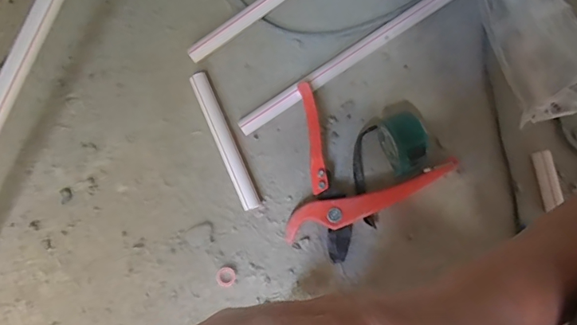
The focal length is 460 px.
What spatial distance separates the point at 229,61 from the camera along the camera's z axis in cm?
57.3

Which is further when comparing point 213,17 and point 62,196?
point 213,17

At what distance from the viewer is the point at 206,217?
535 mm

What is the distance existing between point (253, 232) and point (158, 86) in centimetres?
21.1

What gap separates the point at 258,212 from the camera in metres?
0.540

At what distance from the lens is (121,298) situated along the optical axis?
0.511 m

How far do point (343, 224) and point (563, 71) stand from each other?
0.305 m

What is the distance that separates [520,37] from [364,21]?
0.608ft

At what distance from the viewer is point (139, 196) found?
536 mm

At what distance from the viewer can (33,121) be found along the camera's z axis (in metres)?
0.530

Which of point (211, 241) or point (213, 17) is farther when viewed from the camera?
point (213, 17)

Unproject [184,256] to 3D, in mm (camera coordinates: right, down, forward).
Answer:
(-117, 106, 522)

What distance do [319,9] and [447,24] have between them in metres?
0.162

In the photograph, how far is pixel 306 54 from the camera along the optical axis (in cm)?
57.3

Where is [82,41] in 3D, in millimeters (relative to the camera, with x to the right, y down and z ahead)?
(-247, -145, 556)

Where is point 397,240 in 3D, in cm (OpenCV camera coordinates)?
(12.4, 8.9, 53.1)

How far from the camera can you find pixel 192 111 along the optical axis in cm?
56.3

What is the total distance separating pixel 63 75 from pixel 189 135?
0.161m

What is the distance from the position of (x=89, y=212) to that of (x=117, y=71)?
0.171m

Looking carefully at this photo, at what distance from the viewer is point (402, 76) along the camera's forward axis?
578 mm
